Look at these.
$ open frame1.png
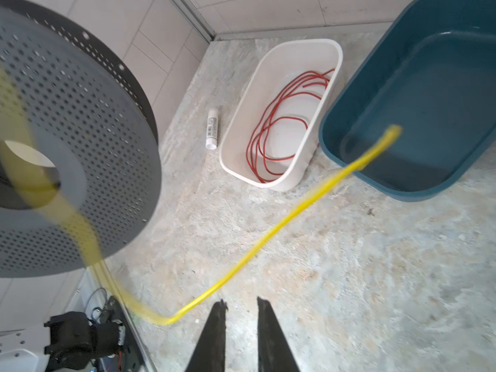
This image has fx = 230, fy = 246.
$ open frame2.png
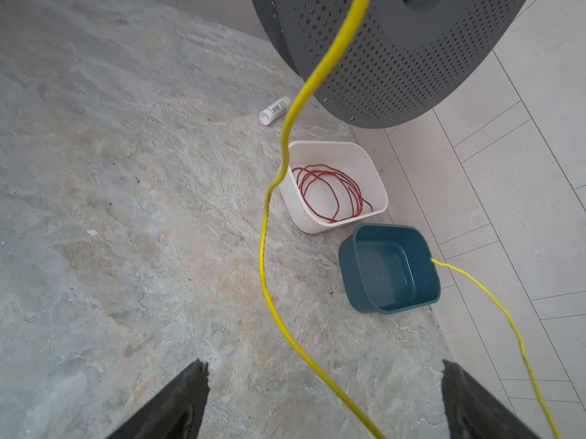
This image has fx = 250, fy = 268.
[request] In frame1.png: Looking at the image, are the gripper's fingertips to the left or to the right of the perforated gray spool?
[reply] Right.
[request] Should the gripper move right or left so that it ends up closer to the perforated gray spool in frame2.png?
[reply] Right.
